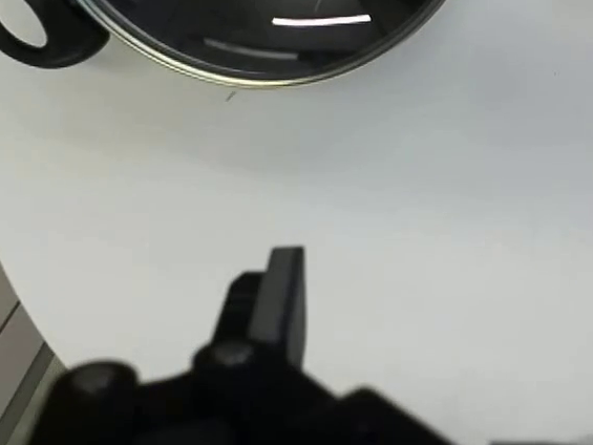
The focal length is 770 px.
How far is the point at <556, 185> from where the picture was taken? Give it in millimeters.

Roughly 588 mm from the viewpoint.

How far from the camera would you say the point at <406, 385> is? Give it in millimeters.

I'd estimate 724 mm.

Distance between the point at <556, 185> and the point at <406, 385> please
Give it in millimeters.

It's about 248 mm.

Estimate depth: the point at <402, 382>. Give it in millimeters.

Close to 723 mm.

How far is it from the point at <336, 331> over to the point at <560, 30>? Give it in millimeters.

My estimate is 328 mm.

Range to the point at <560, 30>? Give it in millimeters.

It's about 523 mm away.

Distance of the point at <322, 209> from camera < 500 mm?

no

